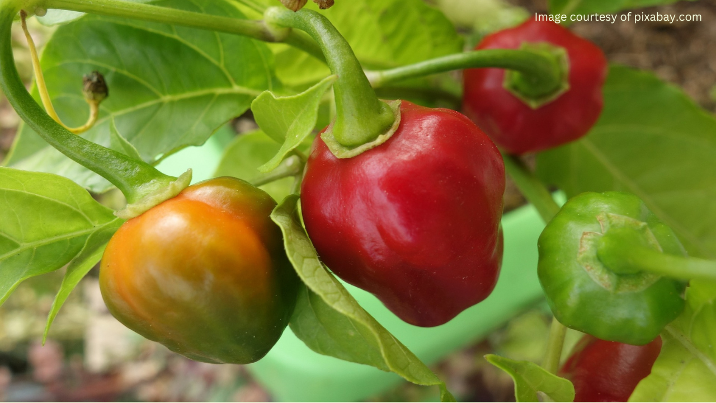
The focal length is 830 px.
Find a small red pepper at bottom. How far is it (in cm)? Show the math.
Pixel: (608, 369)
Edge pixels: (560, 375), (658, 356)
Apparent size = sqrt((658 - 560)^2 + (375 - 356)^2) = 100 px
Physical size: about 2.3 cm
Distance from the camera = focal length * physical size / apparent size = 830 * 2.3 / 100 = 19.1 cm
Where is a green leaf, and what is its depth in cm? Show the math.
Pixel: (340, 312)
Edge pixels: (271, 214), (443, 399)
Apparent size = sqrt((443 - 271)^2 + (399 - 214)^2) = 253 px
Physical size: about 5.0 cm
Distance from the camera = focal length * physical size / apparent size = 830 * 5.0 / 253 = 16.4 cm
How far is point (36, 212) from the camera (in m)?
0.18
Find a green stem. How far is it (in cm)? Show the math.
Pixel: (477, 59)
Edge pixels: (366, 71), (556, 64)
Apparent size = sqrt((556 - 366)^2 + (71 - 64)^2) = 190 px
Physical size: about 4.6 cm
Distance from the camera = focal length * physical size / apparent size = 830 * 4.6 / 190 = 20.1 cm
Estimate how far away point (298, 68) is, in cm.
25.1
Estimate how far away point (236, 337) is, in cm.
16.4
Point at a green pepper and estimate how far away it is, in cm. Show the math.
Pixel: (606, 276)
Edge pixels: (569, 200), (649, 341)
Apparent size = sqrt((649 - 569)^2 + (341 - 200)^2) = 162 px
Physical size: about 3.3 cm
Distance from the camera = focal length * physical size / apparent size = 830 * 3.3 / 162 = 16.9 cm
